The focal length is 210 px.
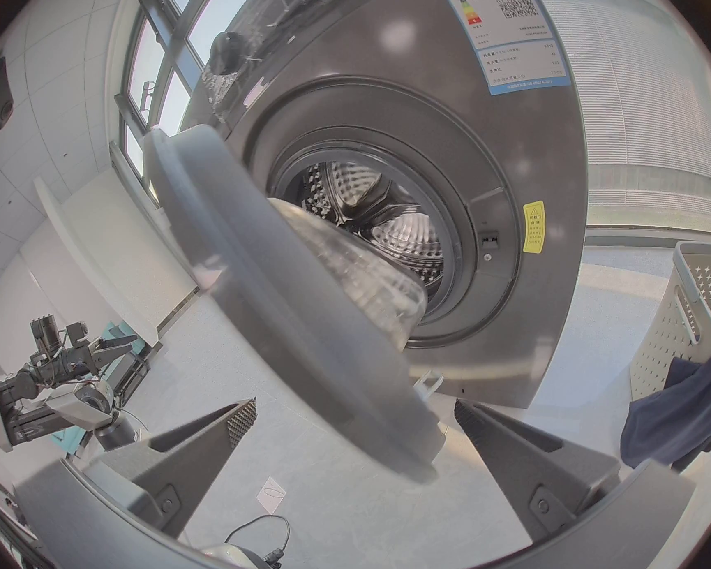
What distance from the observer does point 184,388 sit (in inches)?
44.27

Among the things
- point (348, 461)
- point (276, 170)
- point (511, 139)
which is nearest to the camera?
point (511, 139)

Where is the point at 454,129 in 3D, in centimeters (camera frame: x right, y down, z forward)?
(8.4, -13.2, 15.0)

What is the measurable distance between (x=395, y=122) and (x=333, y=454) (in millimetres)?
725

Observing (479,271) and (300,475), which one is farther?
(300,475)

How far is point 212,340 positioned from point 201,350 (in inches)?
5.23

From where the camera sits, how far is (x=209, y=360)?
1.255 meters

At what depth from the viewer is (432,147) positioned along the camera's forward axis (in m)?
0.173

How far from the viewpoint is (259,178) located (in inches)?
12.03

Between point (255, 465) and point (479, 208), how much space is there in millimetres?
906

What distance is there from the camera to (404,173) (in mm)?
204

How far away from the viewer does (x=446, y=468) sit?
1.217 ft

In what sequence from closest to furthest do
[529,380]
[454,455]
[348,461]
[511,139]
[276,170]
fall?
[511,139] < [276,170] < [529,380] < [454,455] < [348,461]

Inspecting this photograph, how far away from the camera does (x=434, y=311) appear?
0.321m

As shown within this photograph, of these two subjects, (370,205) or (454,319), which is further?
(370,205)

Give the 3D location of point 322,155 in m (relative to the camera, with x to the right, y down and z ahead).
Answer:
(-0.037, -0.152, 0.229)

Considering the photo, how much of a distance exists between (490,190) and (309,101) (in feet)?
0.669

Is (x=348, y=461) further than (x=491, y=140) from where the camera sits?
Yes

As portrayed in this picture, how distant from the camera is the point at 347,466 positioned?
465 millimetres

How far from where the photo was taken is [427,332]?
0.369 metres

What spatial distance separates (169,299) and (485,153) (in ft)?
11.912

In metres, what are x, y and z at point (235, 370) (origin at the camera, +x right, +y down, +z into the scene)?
(-0.666, 0.471, 1.033)
